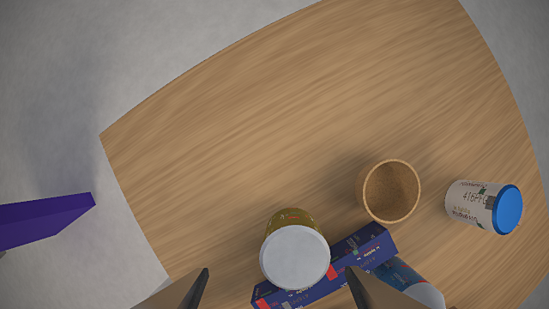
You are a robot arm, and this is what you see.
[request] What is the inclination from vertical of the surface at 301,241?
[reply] approx. 90 degrees
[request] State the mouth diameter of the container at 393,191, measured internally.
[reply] approx. 7.7 cm
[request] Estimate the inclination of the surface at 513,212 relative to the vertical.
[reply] approx. 90 degrees
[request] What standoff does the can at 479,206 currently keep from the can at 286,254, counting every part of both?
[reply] approx. 20.9 cm
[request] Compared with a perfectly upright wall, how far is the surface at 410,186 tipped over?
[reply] approx. 3 degrees
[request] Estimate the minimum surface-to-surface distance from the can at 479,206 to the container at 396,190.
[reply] approx. 7.8 cm
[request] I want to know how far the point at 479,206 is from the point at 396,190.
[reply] approx. 12.6 cm
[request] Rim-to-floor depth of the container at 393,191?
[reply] approx. 4.9 cm
